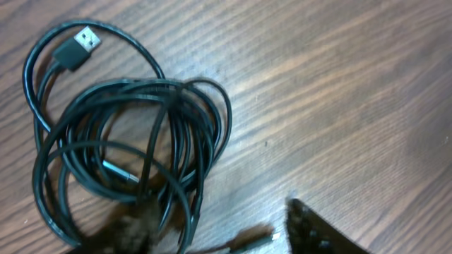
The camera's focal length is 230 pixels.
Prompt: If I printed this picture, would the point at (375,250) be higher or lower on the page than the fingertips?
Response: lower

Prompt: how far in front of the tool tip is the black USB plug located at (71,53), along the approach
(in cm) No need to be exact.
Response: 9

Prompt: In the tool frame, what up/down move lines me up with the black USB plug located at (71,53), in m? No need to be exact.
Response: up 0.05

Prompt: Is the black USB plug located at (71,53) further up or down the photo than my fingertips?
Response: up

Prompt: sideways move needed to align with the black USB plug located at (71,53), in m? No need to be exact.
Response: left 0.11

